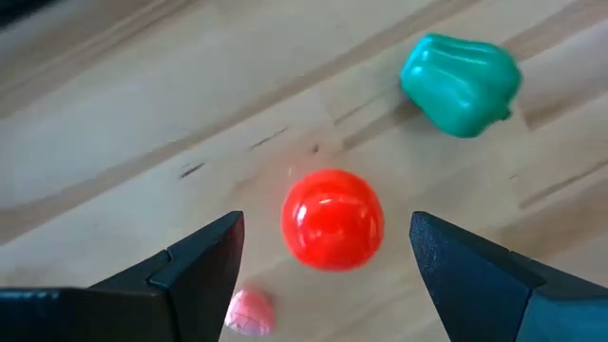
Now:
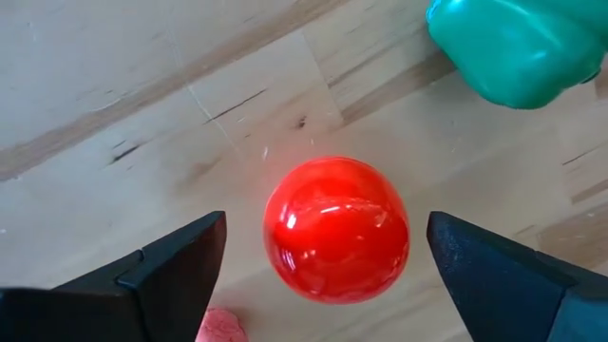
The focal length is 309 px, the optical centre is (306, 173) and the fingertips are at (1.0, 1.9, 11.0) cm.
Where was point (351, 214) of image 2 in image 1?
[342, 205]
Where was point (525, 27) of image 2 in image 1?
[456, 85]
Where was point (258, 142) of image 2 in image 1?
[285, 163]
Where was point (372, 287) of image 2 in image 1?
[358, 260]
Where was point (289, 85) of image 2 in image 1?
[307, 123]
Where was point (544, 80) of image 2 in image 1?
[472, 119]
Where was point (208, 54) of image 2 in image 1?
[251, 103]
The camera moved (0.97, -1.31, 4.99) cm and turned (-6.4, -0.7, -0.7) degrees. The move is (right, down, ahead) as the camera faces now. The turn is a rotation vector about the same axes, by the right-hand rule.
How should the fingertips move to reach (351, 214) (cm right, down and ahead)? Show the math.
Match in image 1: (342, 205)
Lens distortion: small
Without the rotation = (342, 205) rotated by (6.4, 0.7, 0.7) degrees = (345, 171)
Parallax in y = 171 - 214 = -43 px
Pixels from centre = 171 - 173 = -2 px
Depth = (focal length * move down - pixels from centre * move ahead) / parallax = (309 * (-1.31) - (-2) * 4.99) / (-43) = (-404.79 - (-9.98)) / (-43) = -394.81 / (-43) = 9.2 cm
Right of the camera = (x - centre x) * depth / focal length = (351 - 306) * 9.2 / 309 = 1.3 cm
Down from the camera = (y - centre y) * depth / focal length = (214 - 173) * 9.2 / 309 = 1.2 cm
Offset = (right, down, depth) - fingertips = (1.3, 1.2, 9.2) - (1.0, 1.9, 11.0) = (0.3, -0.7, -1.8) cm
Between the fingers? maybe
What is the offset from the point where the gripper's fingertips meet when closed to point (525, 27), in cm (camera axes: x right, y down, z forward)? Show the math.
Match in image 1: (456, 85)
Lens distortion: small
Without the rotation = (456, 85) rotated by (6.4, 0.7, 0.7) degrees = (468, 48)
Parallax in x = 468 - 525 = -57 px
Pixels from centre = 468 - 306 = 162 px
Depth = (focal length * move right - pixels from centre * move ahead) / parallax = (309 * 0.97 - 162 * 4.99) / (-57) = (299.73 - 808.38) / (-57) = -508.65 / (-57) = 8.9 cm
Right of the camera = (x - centre x) * depth / focal length = (525 - 306) * 8.9 / 309 = 6.3 cm
Down from the camera = (y - centre y) * depth / focal length = (27 - 173) * 8.9 / 309 = -4.2 cm
Offset = (right, down, depth) - fingertips = (6.3, -4.2, 8.9) - (1.0, 1.9, 11.0) = (5.3, -6.1, -2.1) cm
Between the fingers? no
